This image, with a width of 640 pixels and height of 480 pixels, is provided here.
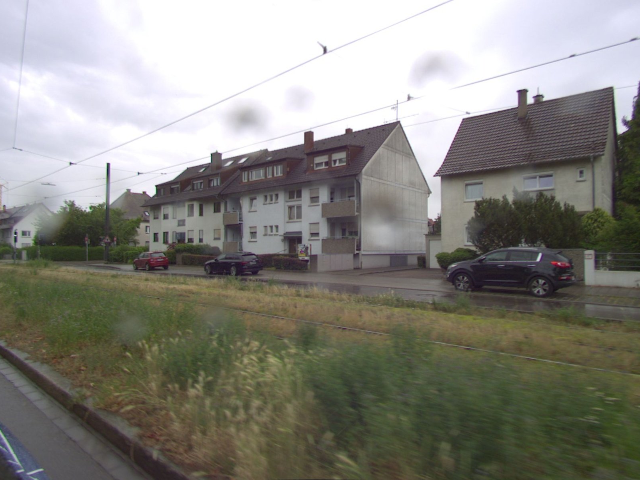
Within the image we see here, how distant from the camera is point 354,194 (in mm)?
31656

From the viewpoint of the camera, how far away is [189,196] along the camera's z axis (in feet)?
146

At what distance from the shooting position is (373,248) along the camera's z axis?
3062cm

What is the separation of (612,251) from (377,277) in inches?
471

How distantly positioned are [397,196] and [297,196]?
845 centimetres

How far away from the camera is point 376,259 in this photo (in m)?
31.0

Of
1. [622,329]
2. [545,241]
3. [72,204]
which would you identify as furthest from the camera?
[72,204]

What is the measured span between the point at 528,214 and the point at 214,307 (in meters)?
13.9

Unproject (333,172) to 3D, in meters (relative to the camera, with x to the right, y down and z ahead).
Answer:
(1.02, -5.22, 31.85)

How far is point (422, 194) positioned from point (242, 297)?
27098 millimetres

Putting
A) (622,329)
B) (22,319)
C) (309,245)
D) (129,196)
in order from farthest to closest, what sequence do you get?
(129,196), (309,245), (622,329), (22,319)

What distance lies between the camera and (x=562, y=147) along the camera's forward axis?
21.9 meters

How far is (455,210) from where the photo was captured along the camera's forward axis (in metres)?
25.0

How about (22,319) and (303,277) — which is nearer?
(22,319)

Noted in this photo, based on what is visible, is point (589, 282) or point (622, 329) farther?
point (589, 282)

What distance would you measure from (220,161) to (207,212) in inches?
294

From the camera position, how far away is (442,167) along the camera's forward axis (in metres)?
26.2

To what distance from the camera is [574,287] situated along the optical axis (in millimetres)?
12902

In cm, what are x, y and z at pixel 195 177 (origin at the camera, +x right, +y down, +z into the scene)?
(-1569, -765, 5033)

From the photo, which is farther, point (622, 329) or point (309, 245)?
point (309, 245)

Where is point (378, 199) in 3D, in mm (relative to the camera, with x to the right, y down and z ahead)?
(4591, -3128, 31280)

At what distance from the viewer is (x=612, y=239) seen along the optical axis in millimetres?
16163

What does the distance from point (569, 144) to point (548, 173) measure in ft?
6.75
